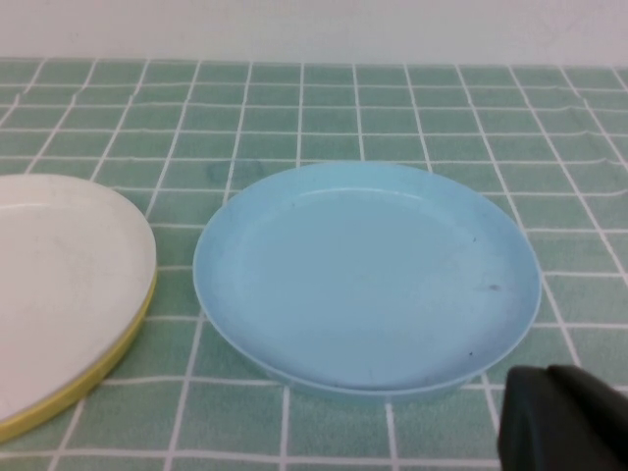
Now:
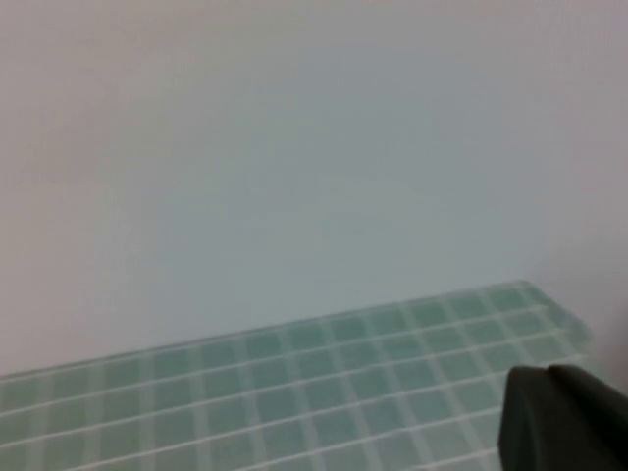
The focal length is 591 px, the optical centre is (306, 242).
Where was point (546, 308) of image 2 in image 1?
out of view
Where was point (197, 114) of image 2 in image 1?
out of view
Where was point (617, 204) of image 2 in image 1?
out of view
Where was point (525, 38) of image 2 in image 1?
out of view
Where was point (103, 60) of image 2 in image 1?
out of view
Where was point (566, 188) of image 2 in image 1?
out of view
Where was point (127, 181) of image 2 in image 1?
out of view
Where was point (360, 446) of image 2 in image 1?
[508, 164]
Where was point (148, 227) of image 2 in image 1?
out of view
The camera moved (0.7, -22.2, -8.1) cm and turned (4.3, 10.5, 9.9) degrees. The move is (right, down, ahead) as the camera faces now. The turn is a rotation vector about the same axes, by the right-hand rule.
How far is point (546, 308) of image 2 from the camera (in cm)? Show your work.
In image 1: out of view, so can't triangulate
Depth ≈ 66.3 cm
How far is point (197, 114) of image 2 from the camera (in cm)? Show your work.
In image 1: out of view, so can't triangulate
Depth ≈ 47.1 cm
